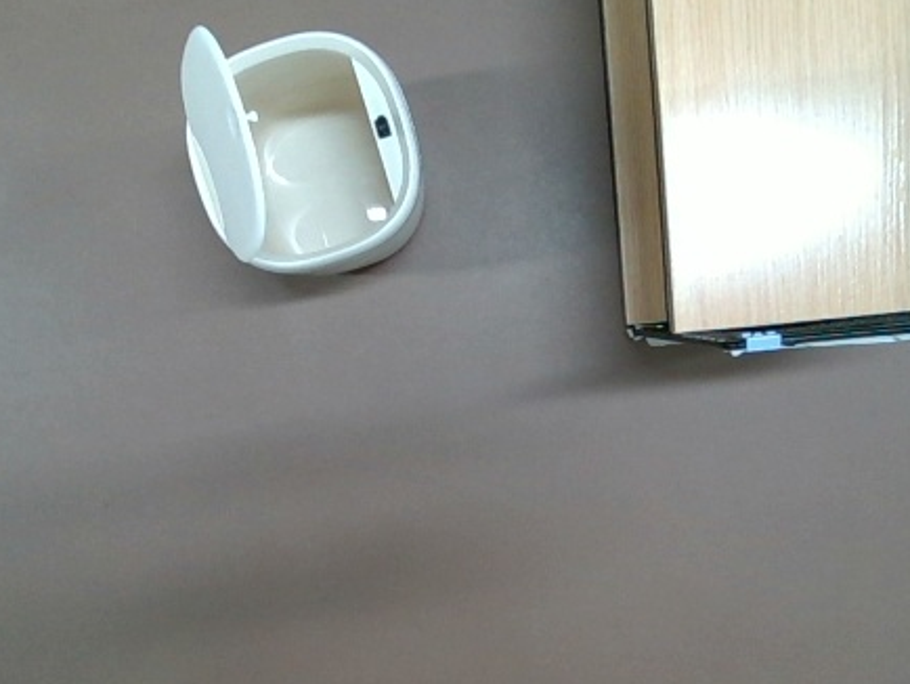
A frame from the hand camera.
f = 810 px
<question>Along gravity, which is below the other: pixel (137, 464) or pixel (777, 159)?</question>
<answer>pixel (137, 464)</answer>
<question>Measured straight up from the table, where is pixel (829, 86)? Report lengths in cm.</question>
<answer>15.8 centimeters</answer>
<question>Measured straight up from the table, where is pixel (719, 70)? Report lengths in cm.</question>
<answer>16.0 centimeters</answer>
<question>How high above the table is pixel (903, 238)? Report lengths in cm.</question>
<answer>15.7 centimeters</answer>
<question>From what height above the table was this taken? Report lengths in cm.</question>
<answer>61.6 centimeters</answer>
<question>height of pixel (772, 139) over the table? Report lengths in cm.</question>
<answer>15.9 centimeters</answer>
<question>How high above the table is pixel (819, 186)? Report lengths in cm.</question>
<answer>15.8 centimeters</answer>
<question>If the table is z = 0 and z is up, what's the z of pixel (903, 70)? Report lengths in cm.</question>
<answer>15.8 centimeters</answer>
